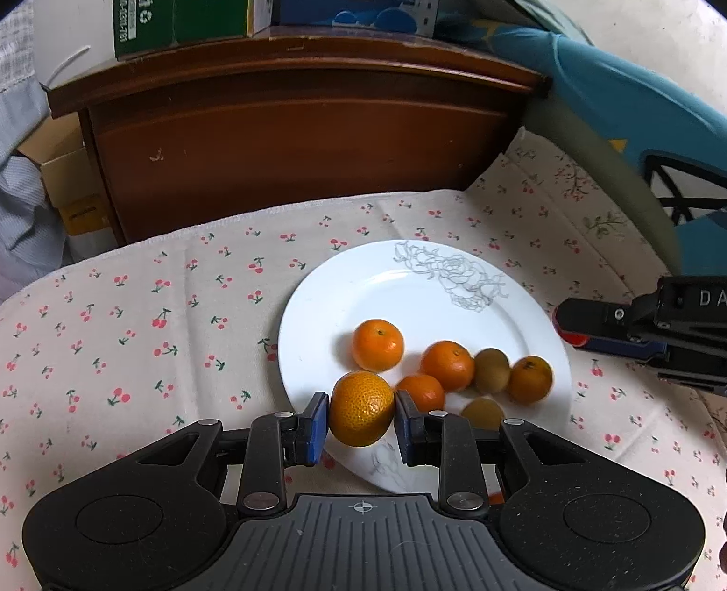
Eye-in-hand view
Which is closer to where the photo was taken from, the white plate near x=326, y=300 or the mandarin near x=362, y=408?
The mandarin is nearer.
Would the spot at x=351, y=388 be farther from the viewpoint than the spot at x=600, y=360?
No.
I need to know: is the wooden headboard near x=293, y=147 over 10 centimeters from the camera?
Yes.
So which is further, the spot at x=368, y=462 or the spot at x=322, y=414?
It would be the spot at x=368, y=462.
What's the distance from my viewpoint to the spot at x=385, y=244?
That's 28.2 centimeters.
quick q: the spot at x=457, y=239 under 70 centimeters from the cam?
Yes.
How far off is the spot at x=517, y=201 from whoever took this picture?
It's 34.0 centimeters away.
